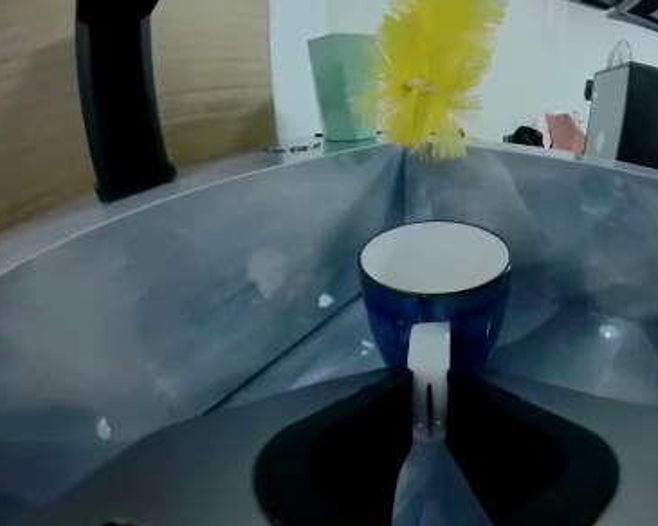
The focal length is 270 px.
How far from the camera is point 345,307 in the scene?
0.25 meters

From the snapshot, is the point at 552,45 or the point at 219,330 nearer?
the point at 219,330

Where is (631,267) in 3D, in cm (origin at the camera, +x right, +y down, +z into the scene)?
(23.4, 1.2, 12.9)

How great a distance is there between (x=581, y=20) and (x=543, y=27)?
1888 mm

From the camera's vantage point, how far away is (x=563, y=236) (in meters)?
0.17

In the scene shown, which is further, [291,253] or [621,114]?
[621,114]

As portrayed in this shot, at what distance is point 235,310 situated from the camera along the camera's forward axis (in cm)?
18.0

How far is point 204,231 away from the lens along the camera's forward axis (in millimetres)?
154

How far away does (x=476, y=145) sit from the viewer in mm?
197

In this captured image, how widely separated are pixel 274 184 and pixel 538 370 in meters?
0.22

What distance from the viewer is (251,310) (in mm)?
188

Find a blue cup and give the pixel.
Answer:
[437,289]

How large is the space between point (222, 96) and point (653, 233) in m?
0.40

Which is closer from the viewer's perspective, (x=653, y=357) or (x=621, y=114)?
(x=653, y=357)

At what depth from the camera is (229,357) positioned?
0.19 m

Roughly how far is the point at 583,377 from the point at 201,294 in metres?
0.25

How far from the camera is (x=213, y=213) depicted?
0.15m

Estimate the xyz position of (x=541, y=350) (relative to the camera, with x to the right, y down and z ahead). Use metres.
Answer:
(0.154, 0.073, 0.162)
